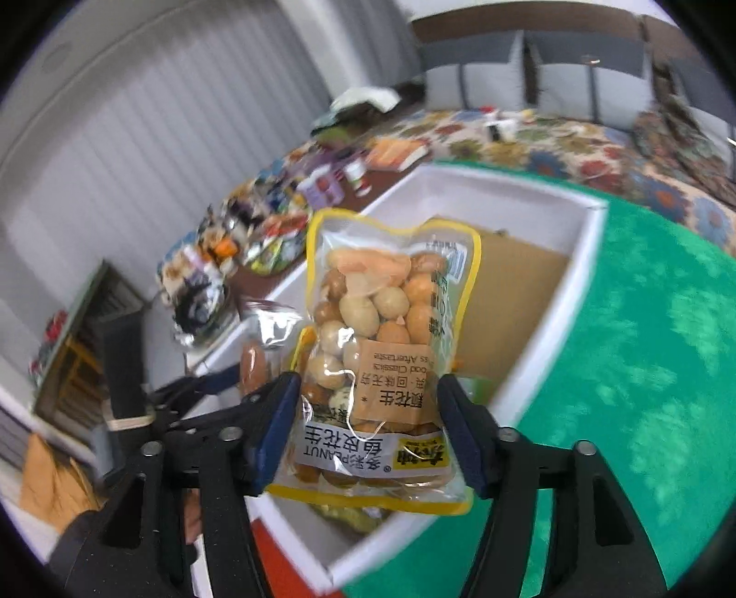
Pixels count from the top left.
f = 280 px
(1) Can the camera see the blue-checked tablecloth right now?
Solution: no
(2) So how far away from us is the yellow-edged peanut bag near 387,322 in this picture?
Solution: roughly 129 mm
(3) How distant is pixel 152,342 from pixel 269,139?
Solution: roughly 2245 mm
